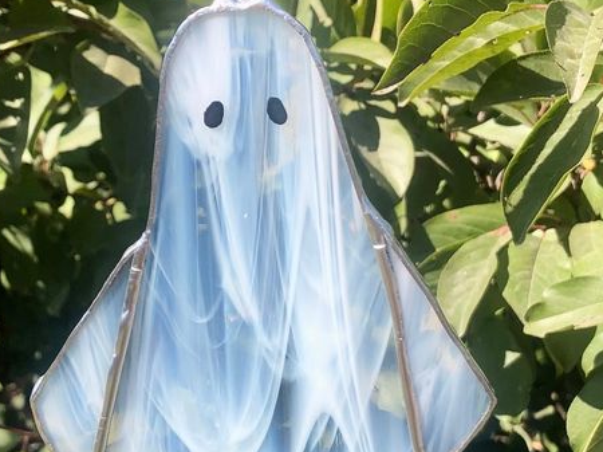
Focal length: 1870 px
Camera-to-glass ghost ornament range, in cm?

48 cm.

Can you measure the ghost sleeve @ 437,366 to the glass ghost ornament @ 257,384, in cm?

5 cm.

